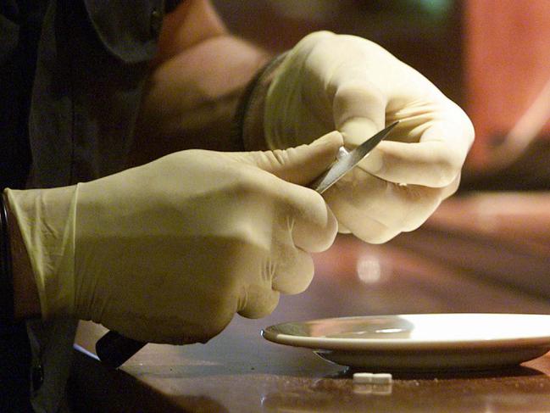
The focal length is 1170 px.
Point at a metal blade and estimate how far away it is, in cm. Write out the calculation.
Pixel: (348, 161)
Endpoints: (314, 189), (398, 121)
Span in the image = sqrt((398 - 314)^2 + (189 - 121)^2) = 108 px
Actual span: about 6.2 cm
Depth = focal length * actual span / span in the image = 1170 * 6.2 / 108 = 67.2 cm
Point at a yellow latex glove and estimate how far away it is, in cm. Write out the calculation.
Pixel: (180, 239)
Endpoints: (32, 267), (330, 211)
Span in the image = sqrt((330 - 32)^2 + (267 - 211)^2) = 303 px
Actual span: about 17.0 cm
Depth = focal length * actual span / span in the image = 1170 * 17.0 / 303 = 65.6 cm
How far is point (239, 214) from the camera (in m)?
0.655
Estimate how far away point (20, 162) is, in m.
0.751
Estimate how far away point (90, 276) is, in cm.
65.4
